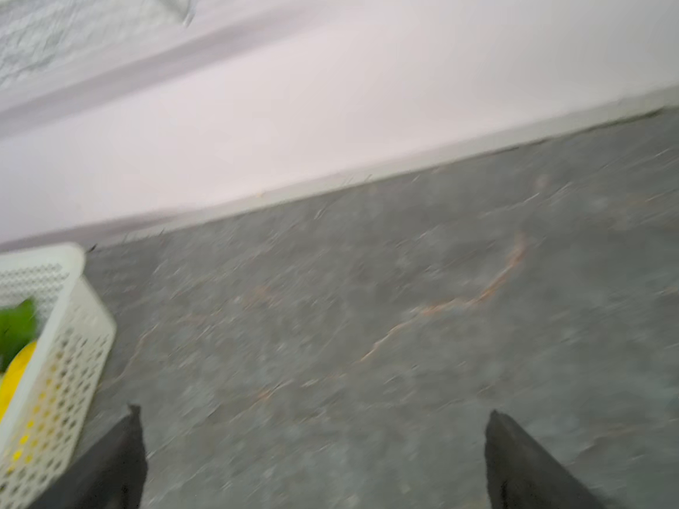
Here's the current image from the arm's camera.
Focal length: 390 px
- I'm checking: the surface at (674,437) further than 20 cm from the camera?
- yes
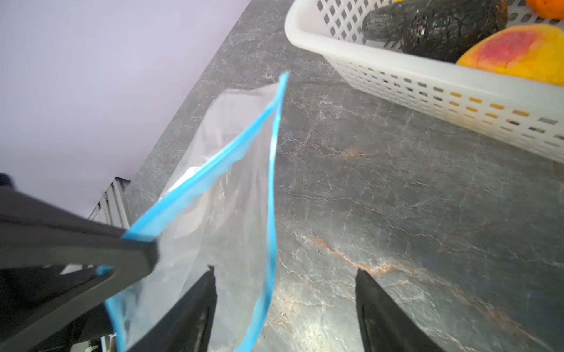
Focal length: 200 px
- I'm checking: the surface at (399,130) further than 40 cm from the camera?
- no
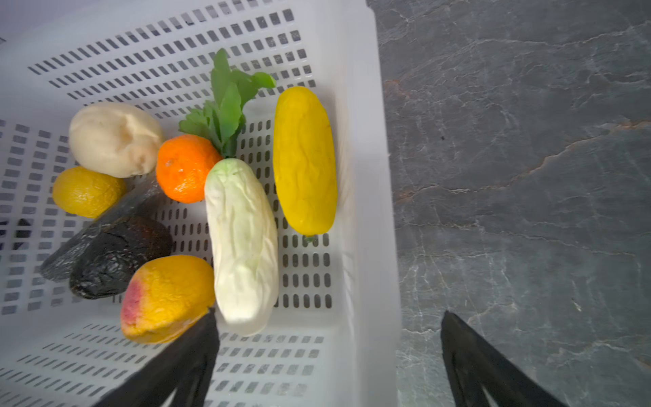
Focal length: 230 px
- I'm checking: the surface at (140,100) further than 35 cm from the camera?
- no
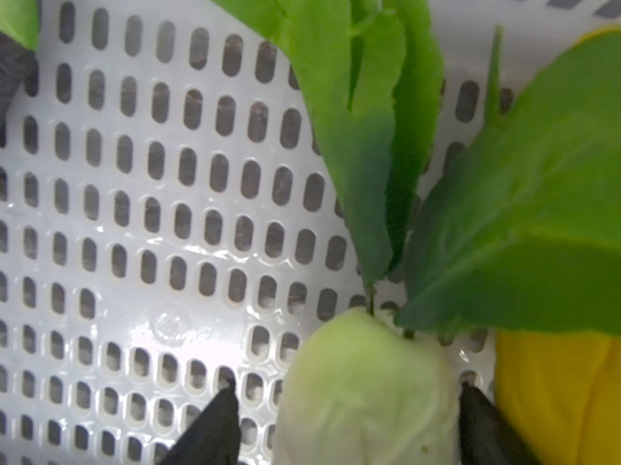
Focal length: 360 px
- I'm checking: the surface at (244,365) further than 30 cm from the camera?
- no
